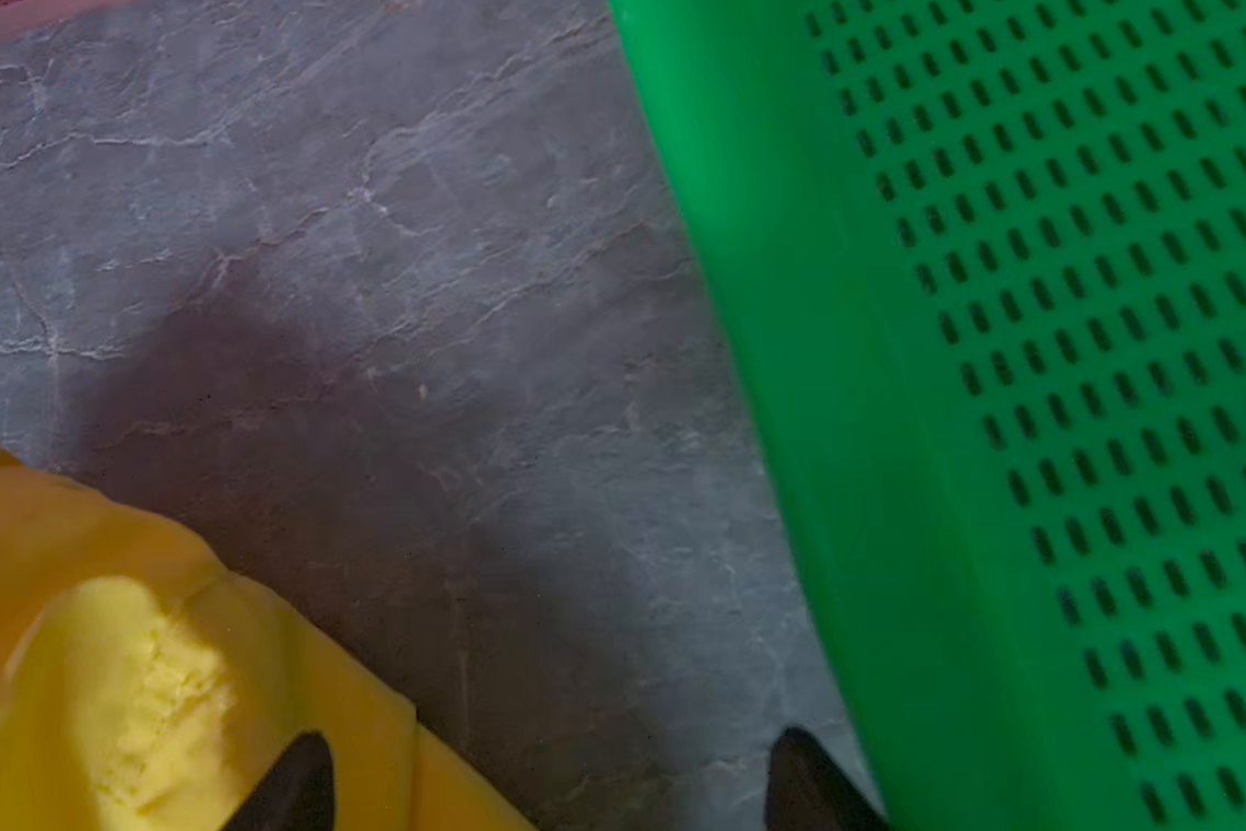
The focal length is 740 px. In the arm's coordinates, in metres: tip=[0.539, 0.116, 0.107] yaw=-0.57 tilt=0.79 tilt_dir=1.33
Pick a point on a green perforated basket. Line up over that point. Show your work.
Green perforated basket: pixel (1206, 291)
Where the gripper would land: (646, 683)
Error right in the image ≈ 0.118 m
Error up in the image ≈ 0.074 m
Image right, in the arm's axes = (cos(yaw), sin(yaw)) = (cos(-0.57), sin(-0.57)) = (0.842, -0.540)
Image up, in the arm's axes = (-sin(yaw), cos(yaw)) = (0.540, 0.842)
Move = error right · image right + error up · image up = 0.118 · (0.842, -0.540) + 0.074 · (0.540, 0.842) = (0.139, -0.001) m
New position = tip + move = (0.539, 0.116) + (0.139, -0.001) = (0.678, 0.115) m
Distance to move = √(0.139² + (-0.001)²) = 0.139 m
Already lined up (within 0.02 m)? 0.139 ≥ 0.02, so no
